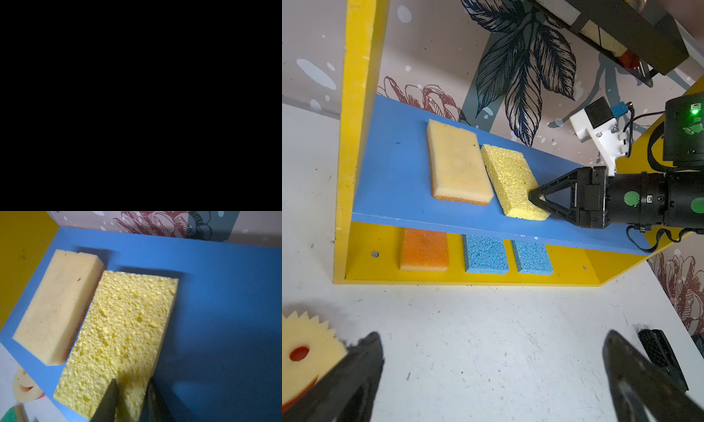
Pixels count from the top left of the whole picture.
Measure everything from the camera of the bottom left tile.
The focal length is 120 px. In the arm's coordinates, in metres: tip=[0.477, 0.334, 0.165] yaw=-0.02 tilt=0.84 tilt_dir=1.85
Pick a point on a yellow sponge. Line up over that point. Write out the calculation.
Yellow sponge: pixel (119, 330)
Spot straight below the gripper: (131, 384)
Gap right in the image ≈ -0.006 m
Gap up in the image ≈ 0.037 m
Image right, in the arm's axes = (cos(yaw), sin(yaw)) = (cos(-0.02), sin(-0.02)) = (1.000, -0.020)
Image up, in the arm's axes = (-sin(yaw), cos(yaw)) = (0.020, 1.000)
Move = gap right × image right + gap up × image up = -0.006 × (1.000, -0.020) + 0.037 × (0.020, 1.000) = (-0.005, 0.037) m
New position = tip + move = (0.477, 0.334) + (-0.005, 0.037) = (0.472, 0.371) m
Length of the move = √((-0.005)² + 0.037²) = 0.037 m
Already lined up (within 0.02 m)? 0.037 ≥ 0.02, so no
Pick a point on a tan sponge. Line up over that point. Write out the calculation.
Tan sponge: pixel (58, 307)
Spot straight below the gripper: (131, 384)
Gap right in the image ≈ -0.080 m
Gap up in the image ≈ 0.067 m
Image right, in the arm's axes = (cos(yaw), sin(yaw)) = (cos(-0.02), sin(-0.02)) = (1.000, -0.020)
Image up, in the arm's axes = (-sin(yaw), cos(yaw)) = (0.020, 1.000)
Move = gap right × image right + gap up × image up = -0.080 × (1.000, -0.020) + 0.067 × (0.020, 1.000) = (-0.079, 0.069) m
New position = tip + move = (0.477, 0.334) + (-0.079, 0.069) = (0.398, 0.403) m
Length of the move = √((-0.079)² + 0.069²) = 0.105 m
Already lined up (within 0.02 m)? 0.105 ≥ 0.02, so no
